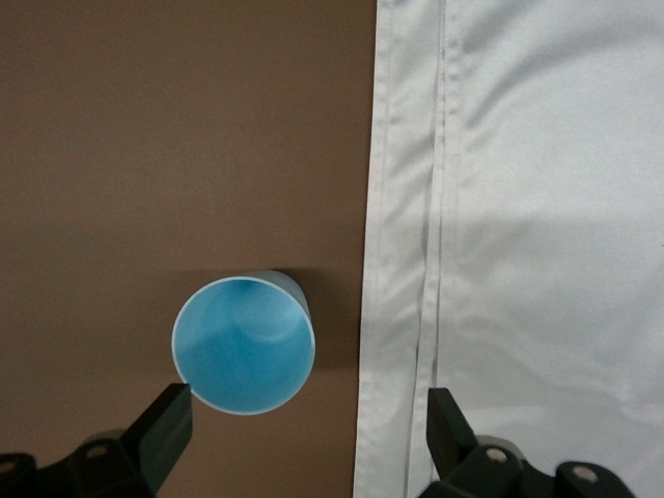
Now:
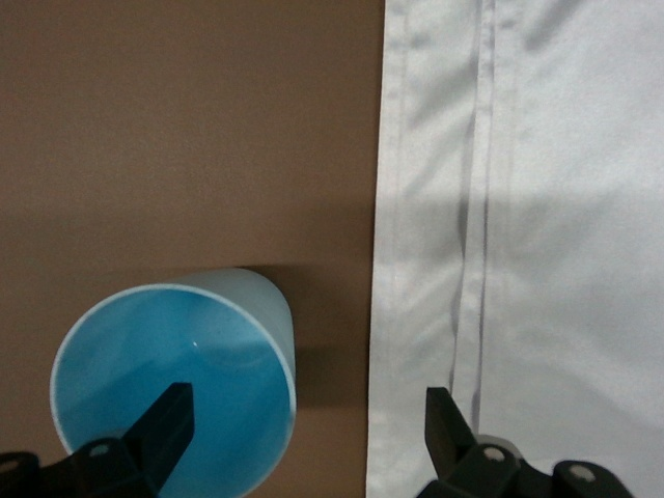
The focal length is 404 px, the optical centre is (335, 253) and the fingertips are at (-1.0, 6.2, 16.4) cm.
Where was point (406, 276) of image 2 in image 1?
[386, 277]
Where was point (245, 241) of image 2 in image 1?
[275, 251]
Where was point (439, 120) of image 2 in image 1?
[409, 172]
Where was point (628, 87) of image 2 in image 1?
[535, 152]
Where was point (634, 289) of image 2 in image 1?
[543, 289]
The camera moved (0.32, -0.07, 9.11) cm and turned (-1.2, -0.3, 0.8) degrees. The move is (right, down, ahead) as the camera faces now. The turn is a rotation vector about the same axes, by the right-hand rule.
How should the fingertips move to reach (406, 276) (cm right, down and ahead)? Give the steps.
Match in image 1: (386, 277)
Lens distortion: small
Corrected for the turn = (386, 277) rotated by (1.2, 0.3, -0.8) degrees = (388, 268)
Shift in x = 388 - 406 = -18 px
Pixels from centre = 388 - 335 = 53 px
Depth = (focal length * move right - pixels from centre * move ahead) / shift = (404 * 0.32 - 53 * 9.11) / (-18) = (129.28 - 482.83) / (-18) = -353.55 / (-18) = 19.6 cm
Right of the camera = (x - centre x) * depth / focal length = (406 - 335) * 19.6 / 404 = 3.4 cm
Down from the camera = (y - centre y) * depth / focal length = (276 - 253) * 19.6 / 404 = 1.1 cm
Offset = (right, down, depth) - fingertips = (3.4, 1.1, 19.6) - (-1.0, 6.2, 16.4) = (4.4, -5.1, 3.2) cm
Between the fingers? no
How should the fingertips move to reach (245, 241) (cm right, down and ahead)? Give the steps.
Match in image 1: (275, 251)
Lens distortion: small
Corrected for the turn = (275, 251) rotated by (1.2, 0.3, -0.8) degrees = (277, 243)
Shift in x = 277 - 245 = 32 px
Pixels from centre = 277 - 335 = -58 px
Depth = (focal length * move right - pixels from centre * move ahead) / shift = (404 * 0.32 - (-58) * 9.11) / 32 = (129.28 - (-528.38)) / 32 = 657.66 / 32 = 20.6 cm
Right of the camera = (x - centre x) * depth / focal length = (245 - 335) * 20.6 / 404 = -4.6 cm
Down from the camera = (y - centre y) * depth / focal length = (241 - 253) * 20.6 / 404 = -0.6 cm
Offset = (right, down, depth) - fingertips = (-4.6, -0.6, 20.6) - (-1.0, 6.2, 16.4) = (-3.6, -6.8, 4.2) cm
Between the fingers? no
